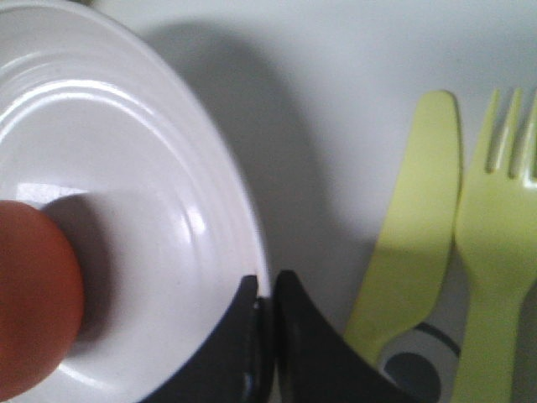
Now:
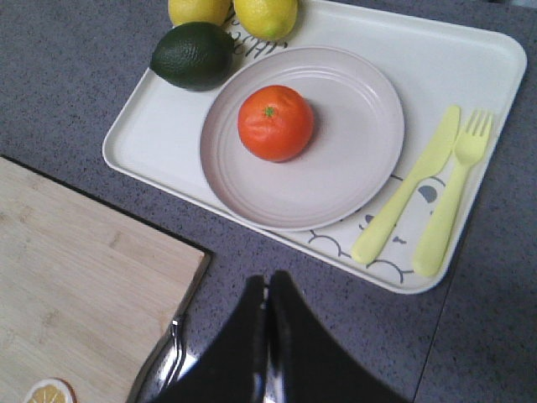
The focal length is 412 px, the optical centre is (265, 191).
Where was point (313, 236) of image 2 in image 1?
out of view
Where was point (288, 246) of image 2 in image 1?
out of view
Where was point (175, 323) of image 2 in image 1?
out of view
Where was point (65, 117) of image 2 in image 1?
out of view
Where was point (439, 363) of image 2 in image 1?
out of view
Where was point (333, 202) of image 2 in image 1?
out of view
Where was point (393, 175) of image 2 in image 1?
hidden
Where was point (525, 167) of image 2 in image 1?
out of view
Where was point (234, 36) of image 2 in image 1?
out of view
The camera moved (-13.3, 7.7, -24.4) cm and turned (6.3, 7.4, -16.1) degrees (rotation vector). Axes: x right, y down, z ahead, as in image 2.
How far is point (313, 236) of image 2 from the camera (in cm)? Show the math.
Same point in image 1: out of view, so can't triangulate
Estimated depth ≈ 37.9 cm
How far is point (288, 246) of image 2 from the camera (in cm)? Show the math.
Same point in image 1: out of view, so can't triangulate
Estimated depth ≈ 38.5 cm
